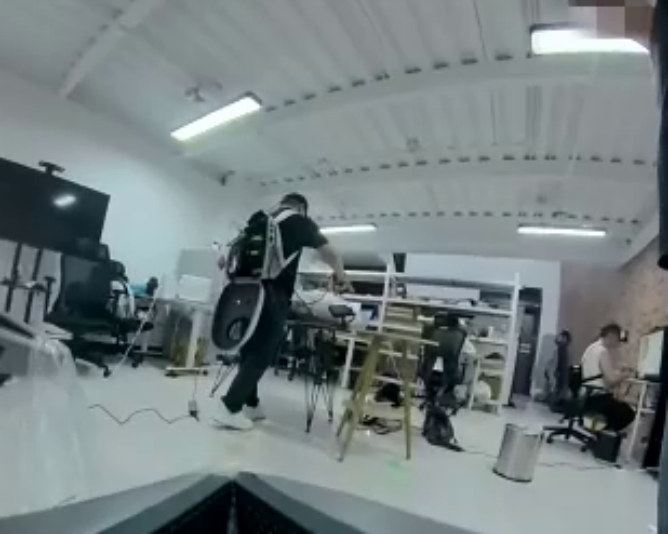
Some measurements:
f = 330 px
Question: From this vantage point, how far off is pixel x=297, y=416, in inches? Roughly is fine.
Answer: Its depth is about 91 in.

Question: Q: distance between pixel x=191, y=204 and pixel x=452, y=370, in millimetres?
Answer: Approximately 4014 mm.

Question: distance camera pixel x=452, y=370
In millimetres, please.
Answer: Maybe 3745 mm.

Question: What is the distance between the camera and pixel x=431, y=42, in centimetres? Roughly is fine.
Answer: Looks like 243 cm.

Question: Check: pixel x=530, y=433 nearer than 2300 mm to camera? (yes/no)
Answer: Yes

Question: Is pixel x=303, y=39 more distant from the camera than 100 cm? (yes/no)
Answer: Yes

